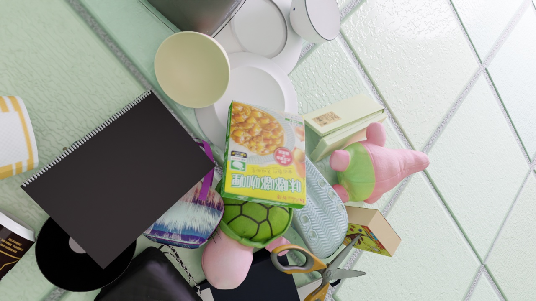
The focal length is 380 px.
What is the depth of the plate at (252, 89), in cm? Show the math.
Endpoints: (196, 120), (287, 75)
Actual size ~ 17.7 cm
Size in the image = sqrt((287 - 196)**2 + (120 - 75)**2) = 102 px
Distance = focal length * actual size / size in the image = 380 * 17.7 / 102 = 65.9 cm
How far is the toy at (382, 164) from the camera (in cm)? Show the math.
Endpoints: (344, 202), (420, 151)
Actual size ~ 19.0 cm
Size in the image = sqrt((420 - 344)**2 + (202 - 151)**2) = 92 px
Distance = focal length * actual size / size in the image = 380 * 19.0 / 92 = 78.5 cm
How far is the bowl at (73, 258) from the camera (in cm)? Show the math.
Endpoints: (35, 241), (128, 265)
Actual size ~ 13.4 cm
Size in the image = sqrt((128 - 35)**2 + (265 - 241)**2) = 96 px
Distance = focal length * actual size / size in the image = 380 * 13.4 / 96 = 53.0 cm
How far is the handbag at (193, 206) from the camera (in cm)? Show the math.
Endpoints: (210, 146), (153, 242)
Actual size ~ 17.3 cm
Size in the image = sqrt((210 - 153)**2 + (242 - 146)**2) = 112 px
Distance = focal length * actual size / size in the image = 380 * 17.3 / 112 = 58.7 cm
